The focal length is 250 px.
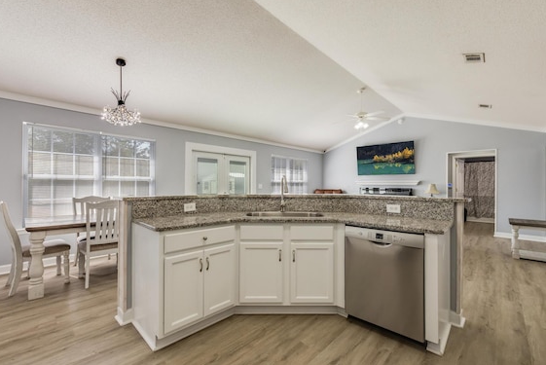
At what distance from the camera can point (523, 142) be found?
18.6 feet

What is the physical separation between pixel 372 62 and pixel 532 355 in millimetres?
3451

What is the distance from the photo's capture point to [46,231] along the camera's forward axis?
2619 millimetres

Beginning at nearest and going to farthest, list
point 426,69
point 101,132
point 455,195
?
point 426,69, point 101,132, point 455,195

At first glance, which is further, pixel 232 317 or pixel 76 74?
pixel 76 74

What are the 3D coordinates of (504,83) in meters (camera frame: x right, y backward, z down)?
(3.03, -3.38, -1.30)

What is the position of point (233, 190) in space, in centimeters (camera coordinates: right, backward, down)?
(-102, -631, 20)

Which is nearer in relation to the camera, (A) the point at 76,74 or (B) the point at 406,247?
(B) the point at 406,247

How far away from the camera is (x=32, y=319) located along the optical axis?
216 cm

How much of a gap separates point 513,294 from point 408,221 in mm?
1888

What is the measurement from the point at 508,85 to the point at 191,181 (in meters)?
5.42

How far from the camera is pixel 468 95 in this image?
14.0 ft

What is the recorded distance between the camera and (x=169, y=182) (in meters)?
5.02

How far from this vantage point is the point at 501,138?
590 cm

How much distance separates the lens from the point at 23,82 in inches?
126

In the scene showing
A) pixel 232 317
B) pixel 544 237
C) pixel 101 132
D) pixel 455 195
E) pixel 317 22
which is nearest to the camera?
pixel 232 317

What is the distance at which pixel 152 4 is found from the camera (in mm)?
2341

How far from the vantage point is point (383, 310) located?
77.0 inches

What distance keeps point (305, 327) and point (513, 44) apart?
10.4ft

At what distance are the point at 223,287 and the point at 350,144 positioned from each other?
7423 mm

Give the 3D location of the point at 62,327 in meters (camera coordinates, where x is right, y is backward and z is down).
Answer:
(-1.78, -2.05, 1.22)

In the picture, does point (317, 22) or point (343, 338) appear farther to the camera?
point (317, 22)

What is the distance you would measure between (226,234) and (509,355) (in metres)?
2.21
